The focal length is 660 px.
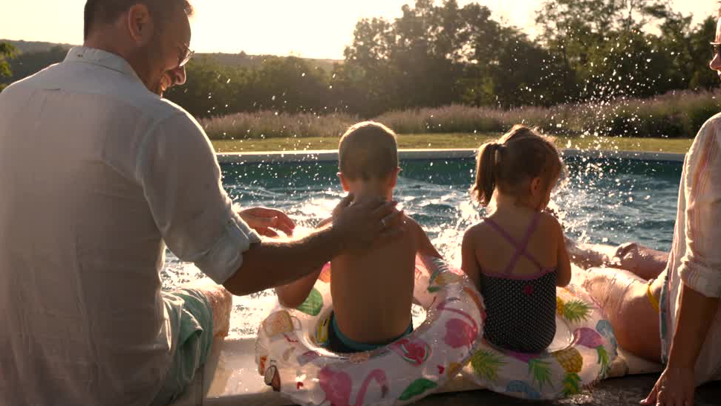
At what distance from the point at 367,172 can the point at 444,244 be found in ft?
15.8

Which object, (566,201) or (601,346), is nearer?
(601,346)

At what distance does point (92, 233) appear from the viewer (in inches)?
81.9

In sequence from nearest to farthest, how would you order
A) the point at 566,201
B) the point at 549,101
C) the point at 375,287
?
the point at 375,287 → the point at 566,201 → the point at 549,101

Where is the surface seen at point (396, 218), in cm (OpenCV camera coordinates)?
(13, 6, 241)

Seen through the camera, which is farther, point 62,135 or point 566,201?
point 566,201

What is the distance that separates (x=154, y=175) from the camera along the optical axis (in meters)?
1.98

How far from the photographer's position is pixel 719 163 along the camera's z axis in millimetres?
2358

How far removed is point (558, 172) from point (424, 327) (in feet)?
3.28

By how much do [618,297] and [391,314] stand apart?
1240mm

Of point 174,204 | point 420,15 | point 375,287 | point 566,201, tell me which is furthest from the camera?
point 420,15

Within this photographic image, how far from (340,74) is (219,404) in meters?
33.4

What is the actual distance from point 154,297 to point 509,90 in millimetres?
32811

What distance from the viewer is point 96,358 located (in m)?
2.23

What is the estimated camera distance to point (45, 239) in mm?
2078

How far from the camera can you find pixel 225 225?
2063 mm

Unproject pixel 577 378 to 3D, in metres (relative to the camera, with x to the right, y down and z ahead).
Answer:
(0.85, 0.69, 2.59)

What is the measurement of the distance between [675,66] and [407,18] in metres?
16.4

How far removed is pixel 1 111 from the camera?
6.84ft

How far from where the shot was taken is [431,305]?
2.73 meters

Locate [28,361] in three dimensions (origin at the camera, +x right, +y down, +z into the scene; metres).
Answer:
(-1.14, 0.55, 2.22)

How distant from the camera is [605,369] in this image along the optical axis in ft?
8.72
